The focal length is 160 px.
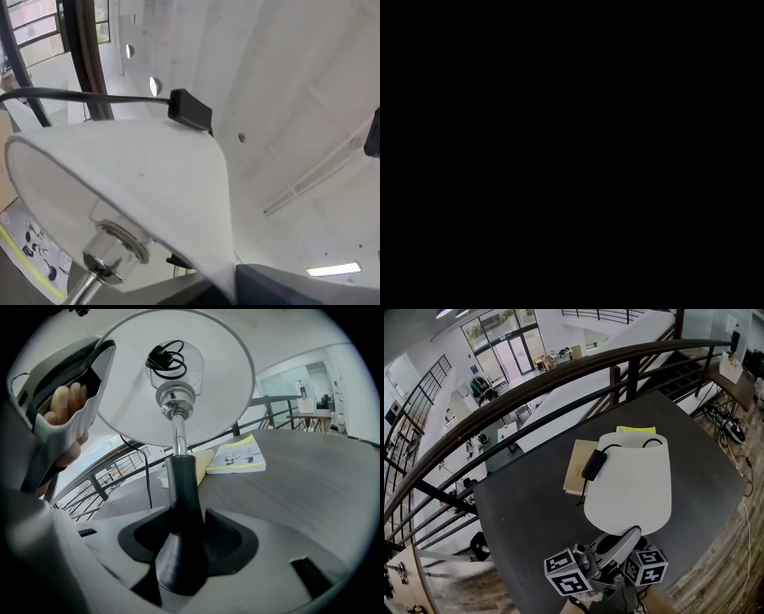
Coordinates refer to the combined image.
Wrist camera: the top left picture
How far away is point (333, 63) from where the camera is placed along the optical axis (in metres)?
1.655

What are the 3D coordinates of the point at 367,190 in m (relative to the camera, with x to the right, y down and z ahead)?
(2.491, 0.428, 1.430)

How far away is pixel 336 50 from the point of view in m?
1.552

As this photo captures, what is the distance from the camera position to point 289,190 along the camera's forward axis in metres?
2.790

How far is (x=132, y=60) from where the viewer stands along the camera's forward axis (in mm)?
6240

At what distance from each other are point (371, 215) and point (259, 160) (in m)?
2.438

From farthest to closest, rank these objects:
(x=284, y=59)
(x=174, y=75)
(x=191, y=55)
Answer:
(x=174, y=75), (x=191, y=55), (x=284, y=59)

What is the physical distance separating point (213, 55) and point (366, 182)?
4.049 meters

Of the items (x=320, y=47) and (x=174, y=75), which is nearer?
(x=320, y=47)

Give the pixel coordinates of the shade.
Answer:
[132, 181]

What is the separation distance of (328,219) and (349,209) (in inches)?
18.77

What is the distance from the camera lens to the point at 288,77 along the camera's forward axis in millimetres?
2383

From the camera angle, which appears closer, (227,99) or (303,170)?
(303,170)

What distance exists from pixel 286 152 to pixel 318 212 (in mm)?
1299

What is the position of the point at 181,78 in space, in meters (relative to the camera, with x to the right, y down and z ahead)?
(-0.300, -2.334, 5.144)

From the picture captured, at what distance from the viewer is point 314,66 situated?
1.925 m

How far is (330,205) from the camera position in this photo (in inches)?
79.36

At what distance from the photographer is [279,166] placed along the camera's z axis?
2.963 m
